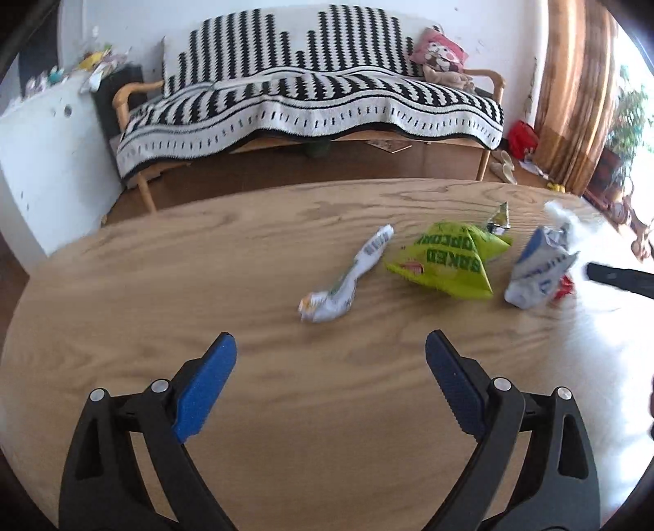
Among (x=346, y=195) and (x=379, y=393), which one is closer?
(x=379, y=393)

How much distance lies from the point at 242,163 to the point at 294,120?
2.260ft

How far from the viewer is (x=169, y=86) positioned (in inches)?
34.10

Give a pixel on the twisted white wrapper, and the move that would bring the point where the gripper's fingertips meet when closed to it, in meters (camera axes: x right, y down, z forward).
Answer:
[348,278], offset (0.015, -0.025, 0.054)

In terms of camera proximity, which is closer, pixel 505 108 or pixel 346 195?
pixel 346 195

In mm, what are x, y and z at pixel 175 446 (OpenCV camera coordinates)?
(-38, 46, 42)

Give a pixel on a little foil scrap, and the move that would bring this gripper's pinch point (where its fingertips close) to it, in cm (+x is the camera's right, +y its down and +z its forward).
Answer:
[499,218], offset (19.2, -8.7, 9.8)

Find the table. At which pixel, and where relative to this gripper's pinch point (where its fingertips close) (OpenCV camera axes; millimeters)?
(163,286), offset (-147, -16, 59)

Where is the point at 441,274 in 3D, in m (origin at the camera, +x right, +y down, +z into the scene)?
(0.077, 0.006, 0.159)

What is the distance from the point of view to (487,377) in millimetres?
70

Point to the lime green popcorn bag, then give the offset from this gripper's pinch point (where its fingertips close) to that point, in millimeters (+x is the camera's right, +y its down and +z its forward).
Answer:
(445, 261), offset (80, -37, 27)

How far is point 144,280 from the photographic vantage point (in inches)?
7.58

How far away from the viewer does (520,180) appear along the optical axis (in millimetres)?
1295

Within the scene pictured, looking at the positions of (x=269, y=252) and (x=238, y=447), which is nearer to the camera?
(x=238, y=447)

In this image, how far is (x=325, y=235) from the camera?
229mm

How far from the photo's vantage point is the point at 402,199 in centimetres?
27.0

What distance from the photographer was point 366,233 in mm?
231

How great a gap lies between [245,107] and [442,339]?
86.1 centimetres

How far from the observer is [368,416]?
12.8cm

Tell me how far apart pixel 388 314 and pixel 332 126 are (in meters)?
0.787

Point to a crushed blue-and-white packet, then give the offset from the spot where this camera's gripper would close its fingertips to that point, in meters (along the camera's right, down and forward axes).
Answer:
(536, 269), offset (0.168, -0.031, 0.020)

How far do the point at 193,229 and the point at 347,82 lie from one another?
82.9 centimetres
